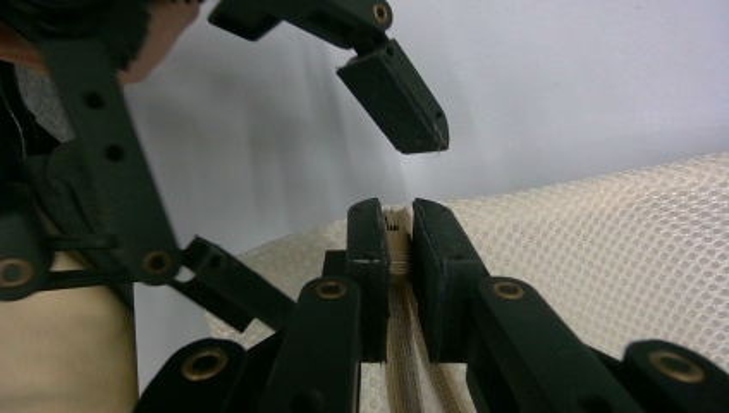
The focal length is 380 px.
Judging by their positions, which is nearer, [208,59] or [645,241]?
[645,241]

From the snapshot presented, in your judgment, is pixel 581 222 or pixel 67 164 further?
pixel 67 164

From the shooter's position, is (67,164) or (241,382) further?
(67,164)

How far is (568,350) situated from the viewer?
5.4 centimetres

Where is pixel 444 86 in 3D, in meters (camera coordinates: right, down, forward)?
(0.040, -0.059, 0.184)

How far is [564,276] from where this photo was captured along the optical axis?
0.492 feet

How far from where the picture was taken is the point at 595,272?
0.151m

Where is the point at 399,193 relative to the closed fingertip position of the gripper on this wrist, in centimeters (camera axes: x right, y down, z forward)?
(0.7, -1.2, 5.7)

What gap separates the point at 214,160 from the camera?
0.561 feet

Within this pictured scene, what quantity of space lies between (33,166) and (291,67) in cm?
20.7

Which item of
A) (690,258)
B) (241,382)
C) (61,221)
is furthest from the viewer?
(61,221)

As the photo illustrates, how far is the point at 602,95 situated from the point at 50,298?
0.303 m

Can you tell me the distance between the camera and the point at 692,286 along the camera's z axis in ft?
0.471

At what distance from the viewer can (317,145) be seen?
0.174 meters

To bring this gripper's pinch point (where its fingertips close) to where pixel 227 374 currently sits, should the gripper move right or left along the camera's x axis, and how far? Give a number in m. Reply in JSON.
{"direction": "left", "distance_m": 0.028}

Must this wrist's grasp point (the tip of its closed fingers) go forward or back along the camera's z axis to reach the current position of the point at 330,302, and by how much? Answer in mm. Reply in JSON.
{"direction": "back", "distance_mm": 47}

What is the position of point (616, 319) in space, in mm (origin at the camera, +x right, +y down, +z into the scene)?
(99, 45, 146)

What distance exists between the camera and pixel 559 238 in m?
0.152

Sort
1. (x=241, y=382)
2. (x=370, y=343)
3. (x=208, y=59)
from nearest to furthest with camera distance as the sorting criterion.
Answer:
(x=241, y=382) → (x=370, y=343) → (x=208, y=59)

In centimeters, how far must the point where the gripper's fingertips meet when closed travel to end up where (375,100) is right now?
4.9

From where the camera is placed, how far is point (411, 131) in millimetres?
137

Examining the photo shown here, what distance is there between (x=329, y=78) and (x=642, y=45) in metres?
0.165

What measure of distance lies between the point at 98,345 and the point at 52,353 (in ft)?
0.063

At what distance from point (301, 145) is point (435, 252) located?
11.4cm

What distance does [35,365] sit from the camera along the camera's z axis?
0.179 m

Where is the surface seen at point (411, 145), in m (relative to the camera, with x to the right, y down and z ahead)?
(0.018, -0.023, 0.142)

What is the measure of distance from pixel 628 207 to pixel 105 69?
0.183 m
